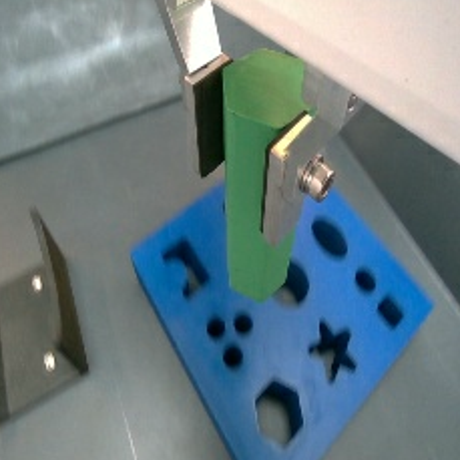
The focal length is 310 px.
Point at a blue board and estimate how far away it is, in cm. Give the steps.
Position in the image: (338, 260)
Opposite edges: (196, 385), (383, 246)
Apparent size = √((383 − 196)² + (385 − 246)²) = 233 px
Real size ≈ 23.0 cm
Distance from the camera = focal length × real size ÷ apparent size = 310 × 23.0 ÷ 233 = 30.6 cm
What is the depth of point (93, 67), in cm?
45.4
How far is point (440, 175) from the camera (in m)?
0.37
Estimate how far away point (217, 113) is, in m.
0.14
